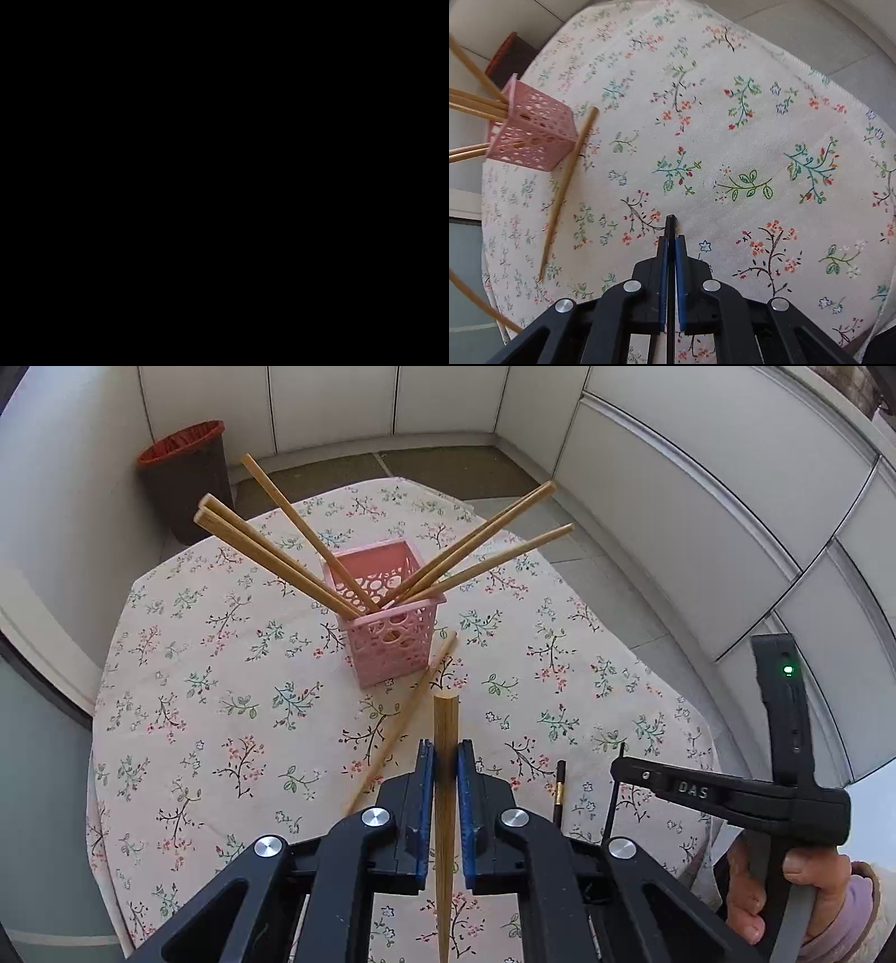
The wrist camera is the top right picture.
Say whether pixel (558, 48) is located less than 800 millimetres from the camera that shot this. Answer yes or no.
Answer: Yes.
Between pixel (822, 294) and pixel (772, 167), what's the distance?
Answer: 106 millimetres.
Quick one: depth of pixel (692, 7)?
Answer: 225 millimetres.
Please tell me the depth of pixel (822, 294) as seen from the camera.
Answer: 119 millimetres.
